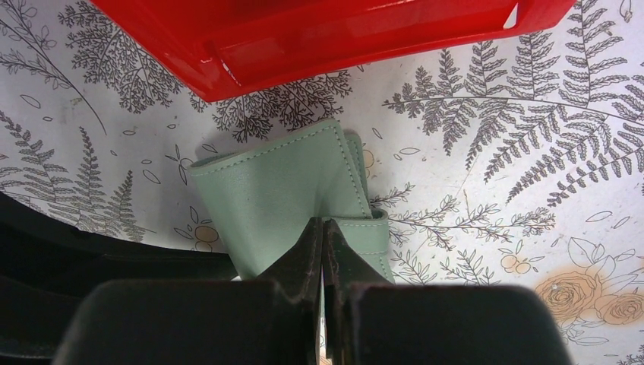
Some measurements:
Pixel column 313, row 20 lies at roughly 9 cm from the camera.
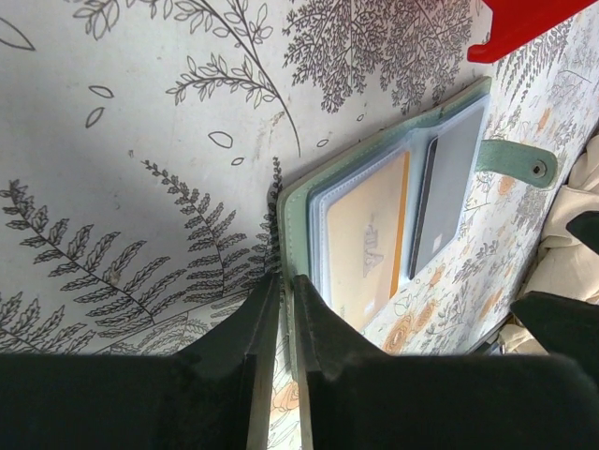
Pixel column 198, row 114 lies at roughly 10 cm from the camera.
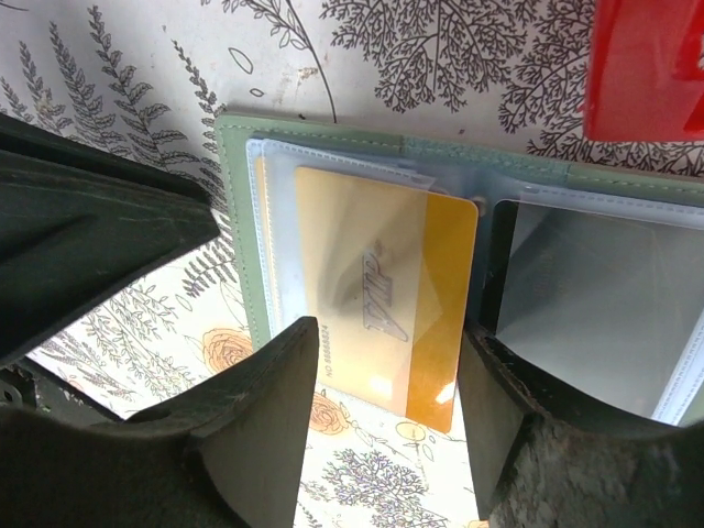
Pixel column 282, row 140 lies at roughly 14 cm from the camera.
